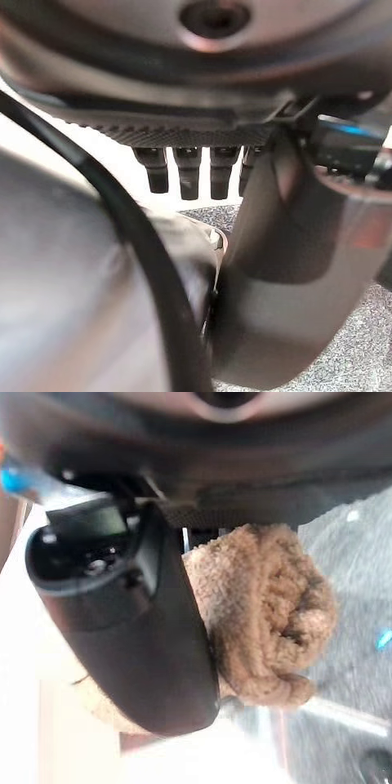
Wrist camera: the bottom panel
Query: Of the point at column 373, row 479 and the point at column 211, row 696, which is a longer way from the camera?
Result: point at column 211, row 696
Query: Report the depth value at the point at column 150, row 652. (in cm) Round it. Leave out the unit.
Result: 7
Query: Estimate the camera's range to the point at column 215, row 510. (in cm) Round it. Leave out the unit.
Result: 7
